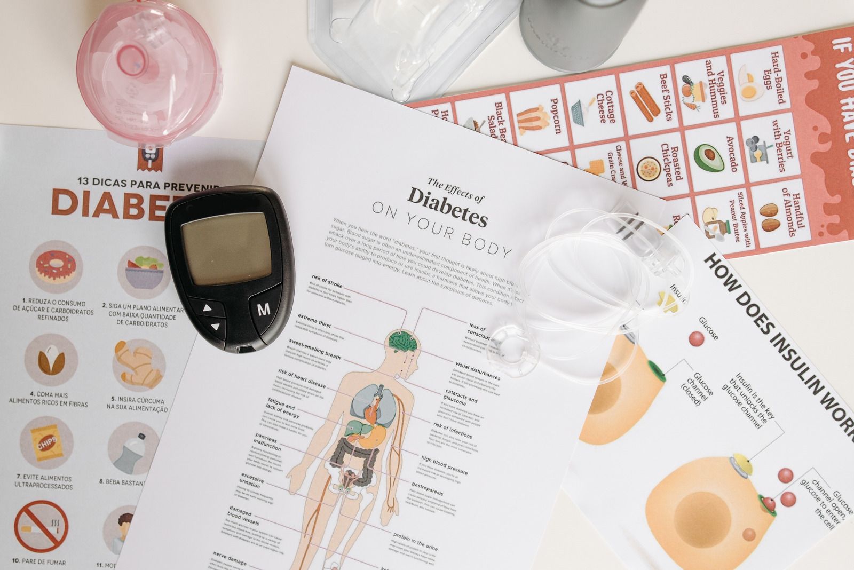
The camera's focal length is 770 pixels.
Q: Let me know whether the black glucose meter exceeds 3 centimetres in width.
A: yes
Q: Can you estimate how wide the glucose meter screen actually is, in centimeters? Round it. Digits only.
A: 4
